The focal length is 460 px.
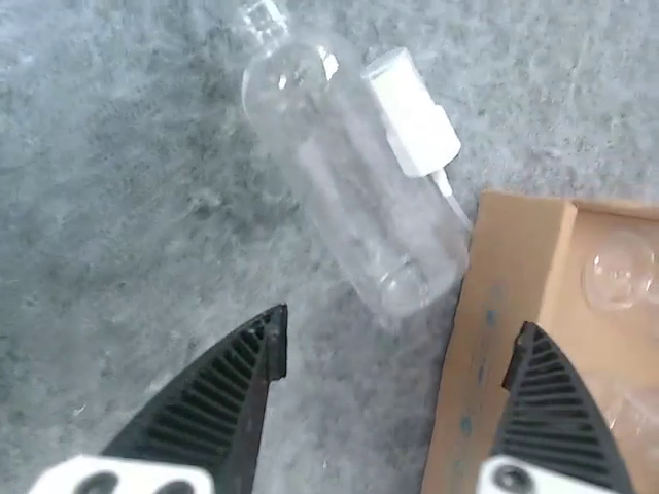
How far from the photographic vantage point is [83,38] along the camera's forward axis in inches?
6.27

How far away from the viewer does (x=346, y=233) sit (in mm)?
189

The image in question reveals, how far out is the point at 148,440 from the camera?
0.273 ft

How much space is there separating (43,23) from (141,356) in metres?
0.12

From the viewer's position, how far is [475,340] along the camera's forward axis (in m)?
0.19

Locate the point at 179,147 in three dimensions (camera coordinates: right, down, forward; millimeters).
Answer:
(-59, -37, 170)

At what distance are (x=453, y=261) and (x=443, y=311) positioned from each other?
2.2cm

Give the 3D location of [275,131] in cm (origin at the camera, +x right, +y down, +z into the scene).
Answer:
(-2.5, -4.5, 17.8)

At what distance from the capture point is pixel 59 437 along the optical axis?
0.557 ft

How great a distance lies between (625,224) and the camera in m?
0.22

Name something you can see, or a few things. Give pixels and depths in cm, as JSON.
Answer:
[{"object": "grey carpet", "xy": [114, 185], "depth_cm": 16.6}]

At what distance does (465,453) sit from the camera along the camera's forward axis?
0.602 feet

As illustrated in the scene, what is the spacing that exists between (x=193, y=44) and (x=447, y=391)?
17.3 centimetres

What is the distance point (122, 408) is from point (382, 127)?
14.8 cm

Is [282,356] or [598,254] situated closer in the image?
[282,356]

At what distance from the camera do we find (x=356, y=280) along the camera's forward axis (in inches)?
7.58

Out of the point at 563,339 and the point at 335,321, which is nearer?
the point at 335,321

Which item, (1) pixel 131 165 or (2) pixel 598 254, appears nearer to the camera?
(1) pixel 131 165
